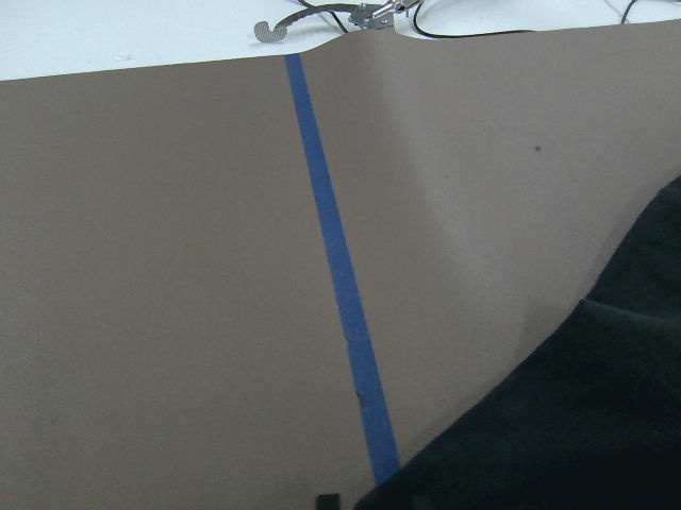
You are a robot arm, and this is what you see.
Q1. Next: depth of the surface at (356, 114) minus depth of the surface at (26, 294). No need to be exact.
A1. 8 cm

Q2. Next: depth of the surface at (374, 156) minus depth of the surface at (553, 408). No need to be exact.
A2. 9 cm

Q3. Next: depth of the surface at (153, 170) minus depth of the surface at (574, 313). No need to be exact.
A3. 6 cm

Q4. What depth does the camera see the surface at (490, 332) at? No need to be exact.
A4. 20 cm

